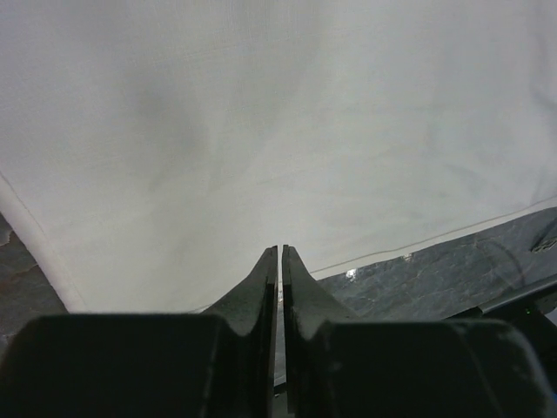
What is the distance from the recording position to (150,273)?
0.731 feet

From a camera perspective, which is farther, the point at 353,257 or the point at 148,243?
the point at 353,257

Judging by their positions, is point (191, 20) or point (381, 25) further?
point (381, 25)

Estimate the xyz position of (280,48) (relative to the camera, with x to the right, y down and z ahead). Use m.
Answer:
(-0.001, -0.080, 0.168)

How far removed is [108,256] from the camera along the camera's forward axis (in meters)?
0.204

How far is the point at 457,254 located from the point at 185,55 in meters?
0.323

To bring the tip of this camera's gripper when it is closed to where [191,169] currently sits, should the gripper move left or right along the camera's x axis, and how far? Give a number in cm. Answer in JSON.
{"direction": "left", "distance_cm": 4.9}

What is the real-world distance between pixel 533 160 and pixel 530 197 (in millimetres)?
53

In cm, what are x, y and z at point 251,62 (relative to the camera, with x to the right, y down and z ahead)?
(-1.5, -7.3, 16.7)

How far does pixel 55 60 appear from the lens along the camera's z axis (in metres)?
0.139

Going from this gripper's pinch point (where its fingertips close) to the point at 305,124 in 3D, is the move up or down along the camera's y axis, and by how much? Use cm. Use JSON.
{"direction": "up", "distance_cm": 6.9}

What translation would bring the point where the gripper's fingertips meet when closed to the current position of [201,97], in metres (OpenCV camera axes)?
(-0.039, -0.075, 0.019)

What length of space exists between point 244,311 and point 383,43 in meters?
0.168

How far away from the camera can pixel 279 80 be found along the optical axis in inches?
6.98

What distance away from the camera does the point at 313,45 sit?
173 mm

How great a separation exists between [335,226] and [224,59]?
0.474 feet

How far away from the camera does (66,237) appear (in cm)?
18.6

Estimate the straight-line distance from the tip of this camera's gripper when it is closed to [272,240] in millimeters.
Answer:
96

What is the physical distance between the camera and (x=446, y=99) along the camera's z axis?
225 mm

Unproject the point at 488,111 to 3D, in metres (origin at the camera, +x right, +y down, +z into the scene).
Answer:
(0.149, -0.072, 0.245)

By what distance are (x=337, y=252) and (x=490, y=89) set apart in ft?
0.524

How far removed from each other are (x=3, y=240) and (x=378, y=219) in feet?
0.788

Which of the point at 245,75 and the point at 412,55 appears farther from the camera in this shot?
the point at 412,55

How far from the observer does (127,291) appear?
22.5 cm

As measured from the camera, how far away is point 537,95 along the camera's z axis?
25.4 cm

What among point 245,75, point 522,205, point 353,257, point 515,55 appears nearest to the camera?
point 245,75

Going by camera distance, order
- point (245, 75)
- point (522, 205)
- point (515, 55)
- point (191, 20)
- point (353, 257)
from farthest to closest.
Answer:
point (522, 205)
point (353, 257)
point (515, 55)
point (245, 75)
point (191, 20)
